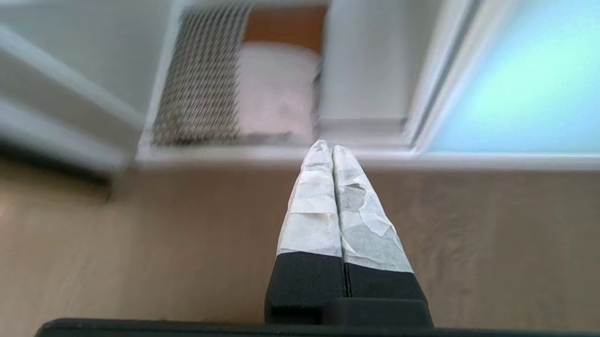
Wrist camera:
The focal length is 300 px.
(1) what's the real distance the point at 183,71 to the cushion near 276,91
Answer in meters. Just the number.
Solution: 0.27
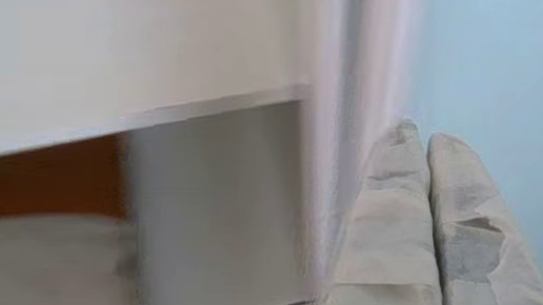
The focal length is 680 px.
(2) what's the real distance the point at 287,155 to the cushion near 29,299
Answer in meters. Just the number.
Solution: 0.41
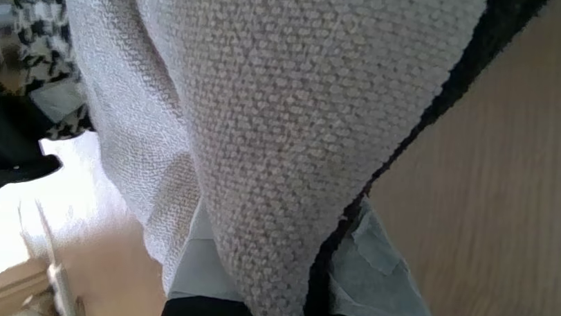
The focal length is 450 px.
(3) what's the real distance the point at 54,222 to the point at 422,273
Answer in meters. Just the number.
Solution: 1.15
